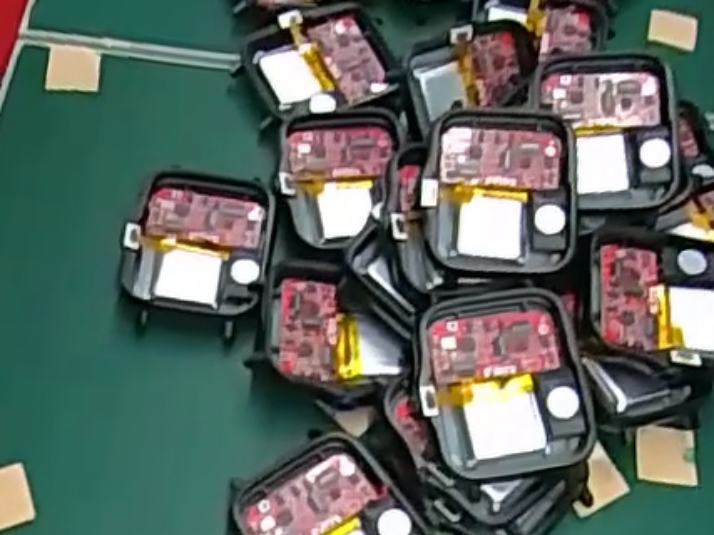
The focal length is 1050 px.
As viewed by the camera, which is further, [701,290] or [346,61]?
[346,61]

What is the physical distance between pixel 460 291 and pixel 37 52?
159 millimetres

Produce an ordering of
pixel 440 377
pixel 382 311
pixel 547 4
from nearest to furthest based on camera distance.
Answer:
pixel 440 377, pixel 382 311, pixel 547 4

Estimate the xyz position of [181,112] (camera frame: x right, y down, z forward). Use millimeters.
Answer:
(-52, -46, 315)

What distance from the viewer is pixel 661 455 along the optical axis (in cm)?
26.5

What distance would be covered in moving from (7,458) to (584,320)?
14.4 cm

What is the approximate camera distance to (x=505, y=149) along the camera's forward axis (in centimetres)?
26.5

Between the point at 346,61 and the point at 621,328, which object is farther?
the point at 346,61

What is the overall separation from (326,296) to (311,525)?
0.199ft

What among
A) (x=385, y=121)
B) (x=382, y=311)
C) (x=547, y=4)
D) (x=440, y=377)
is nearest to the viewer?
(x=440, y=377)

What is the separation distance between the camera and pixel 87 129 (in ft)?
1.035

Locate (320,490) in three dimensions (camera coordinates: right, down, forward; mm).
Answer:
(-9, 53, 247)

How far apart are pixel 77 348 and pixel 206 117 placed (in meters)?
0.083

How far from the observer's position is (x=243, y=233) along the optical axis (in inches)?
11.26

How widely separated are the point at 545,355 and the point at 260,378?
0.070 meters

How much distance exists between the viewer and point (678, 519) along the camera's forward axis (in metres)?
0.258

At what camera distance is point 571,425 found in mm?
240

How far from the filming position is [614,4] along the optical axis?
0.342 metres

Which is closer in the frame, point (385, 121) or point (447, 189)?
point (447, 189)

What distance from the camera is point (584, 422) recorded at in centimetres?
24.1

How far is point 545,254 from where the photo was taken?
259 mm

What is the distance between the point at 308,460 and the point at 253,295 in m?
0.047

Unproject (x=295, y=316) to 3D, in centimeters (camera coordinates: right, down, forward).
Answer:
(-1.6, 1.3, 26.8)
